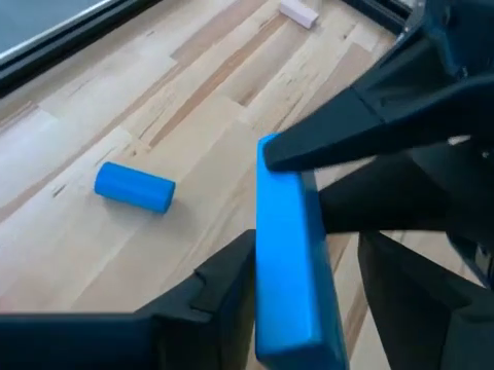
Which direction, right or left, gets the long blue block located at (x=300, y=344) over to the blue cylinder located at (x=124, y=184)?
left

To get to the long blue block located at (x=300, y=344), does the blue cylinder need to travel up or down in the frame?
down

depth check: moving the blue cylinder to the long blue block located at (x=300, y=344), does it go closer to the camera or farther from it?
closer

